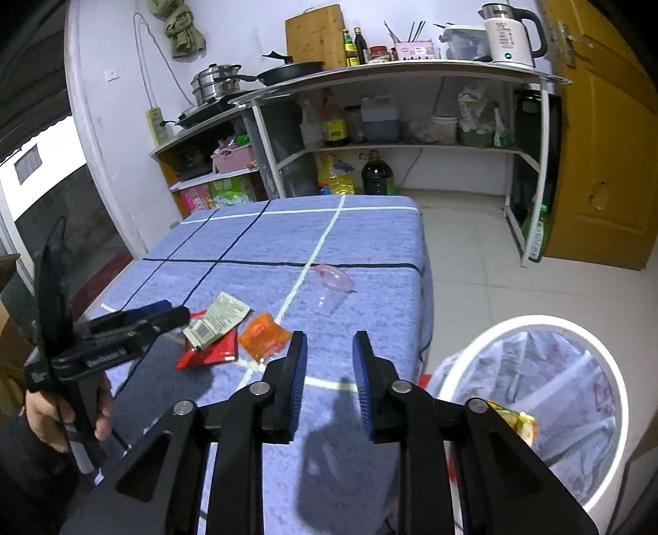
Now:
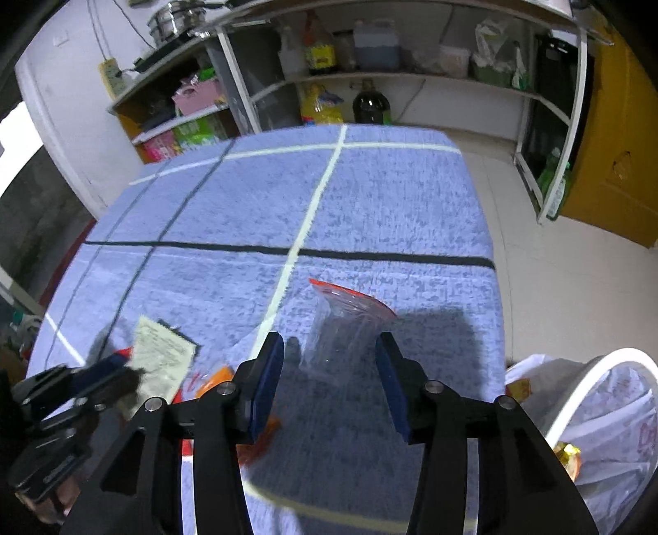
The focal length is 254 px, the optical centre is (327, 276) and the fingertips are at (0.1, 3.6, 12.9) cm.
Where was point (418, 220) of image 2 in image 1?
[375, 248]
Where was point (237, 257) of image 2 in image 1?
[274, 267]
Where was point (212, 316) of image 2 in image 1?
[259, 294]
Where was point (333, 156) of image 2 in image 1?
[334, 216]
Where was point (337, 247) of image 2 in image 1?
[330, 262]
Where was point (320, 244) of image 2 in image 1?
[322, 261]
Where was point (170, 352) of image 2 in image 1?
[233, 310]
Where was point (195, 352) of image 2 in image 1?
[248, 310]
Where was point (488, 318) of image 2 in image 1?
[406, 290]
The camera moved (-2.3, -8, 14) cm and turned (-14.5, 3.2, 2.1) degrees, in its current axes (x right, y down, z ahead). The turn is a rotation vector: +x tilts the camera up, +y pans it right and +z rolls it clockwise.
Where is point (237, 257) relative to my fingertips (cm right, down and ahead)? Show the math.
Match in image 1: (274, 267)
Lens distortion: small
With the camera's turn undone = (274, 267) rotated by (14.5, -3.2, -2.1) degrees = (255, 202)
Shift in y = 202 - 257 = -55 px
Pixels from centre = 202 - 276 = -74 px
Depth = (focal length * move down - pixels from centre * move ahead) / shift = (254 * (-8) - (-74) * 14) / (-55) = (-2032 - (-1036)) / (-55) = -996 / (-55) = 18.1 cm
Right of the camera: about -6.7 cm
Down from the camera: about -1.4 cm
Offset = (right, down, depth) - fingertips = (-6.7, -1.4, 18.1) - (0.1, 3.6, 12.9) = (-6.8, -5.0, 5.2) cm
Between the fingers? no
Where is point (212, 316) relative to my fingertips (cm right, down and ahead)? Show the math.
Match in image 1: (259, 294)
Lens distortion: small
With the camera's turn undone = (259, 294) rotated by (14.5, -3.2, -2.1) degrees = (242, 232)
Shift in y = 232 - 316 = -84 px
Pixels from centre = 232 - 276 = -44 px
Depth = (focal length * move down - pixels from centre * move ahead) / shift = (254 * (-8) - (-44) * 14) / (-84) = (-2032 - (-616)) / (-84) = -1416 / (-84) = 16.9 cm
Right of the camera: about -8.3 cm
Down from the camera: about 2.9 cm
Offset = (right, down, depth) - fingertips = (-8.3, 2.9, 16.9) - (0.1, 3.6, 12.9) = (-8.4, -0.7, 4.0) cm
Between the fingers? no
